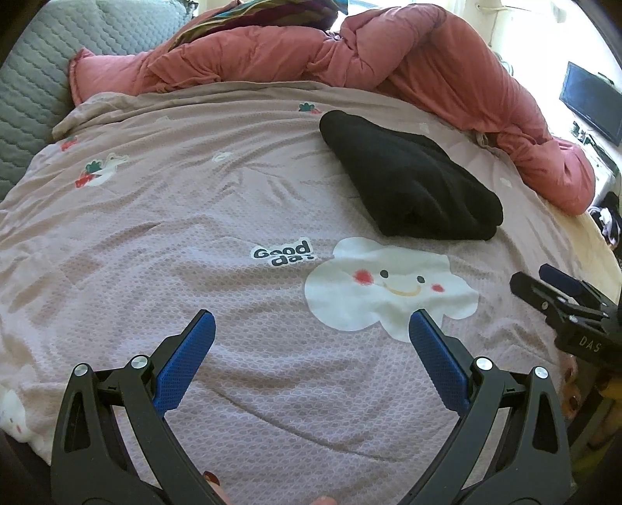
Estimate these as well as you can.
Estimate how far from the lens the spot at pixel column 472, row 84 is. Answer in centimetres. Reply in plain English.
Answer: Along the camera's viewing axis, the spot at pixel column 472, row 84 is 39.2 cm out.
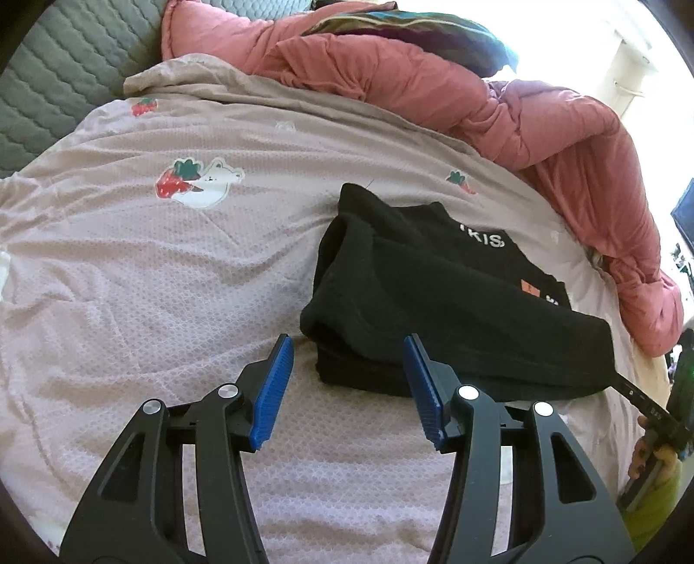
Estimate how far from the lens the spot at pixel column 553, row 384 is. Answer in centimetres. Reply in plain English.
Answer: Along the camera's viewing axis, the spot at pixel column 553, row 384 is 17.9 cm out.
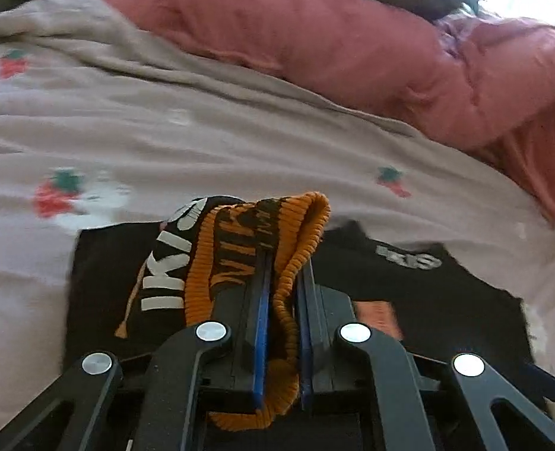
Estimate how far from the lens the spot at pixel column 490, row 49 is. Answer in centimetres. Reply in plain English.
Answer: Along the camera's viewing axis, the spot at pixel column 490, row 49 is 53.0 cm out.
